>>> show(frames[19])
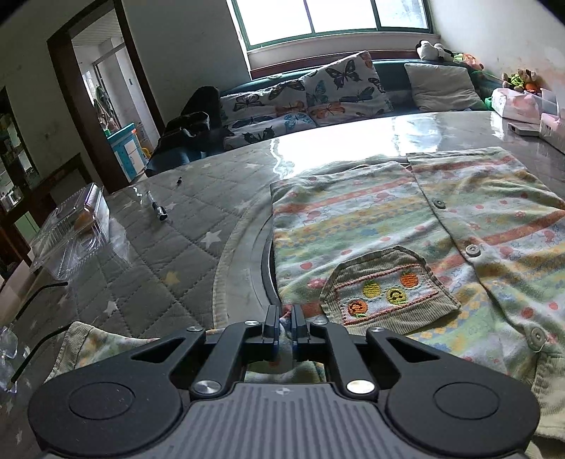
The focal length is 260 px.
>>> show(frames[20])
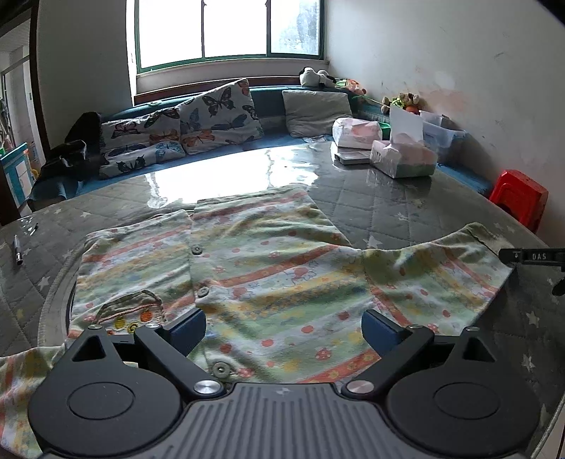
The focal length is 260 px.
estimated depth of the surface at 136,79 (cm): 181.1
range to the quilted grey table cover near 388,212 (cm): 36.8
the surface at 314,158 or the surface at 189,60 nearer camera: surface at 314,158
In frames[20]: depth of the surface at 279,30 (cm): 217.4
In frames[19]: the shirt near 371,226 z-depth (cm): 22.7
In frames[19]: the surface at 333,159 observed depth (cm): 34.6
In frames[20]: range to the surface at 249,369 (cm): 17.7
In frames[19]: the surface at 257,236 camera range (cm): 25.5
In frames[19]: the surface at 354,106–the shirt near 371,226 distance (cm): 166.0
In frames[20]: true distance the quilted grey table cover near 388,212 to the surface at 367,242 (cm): 9.1
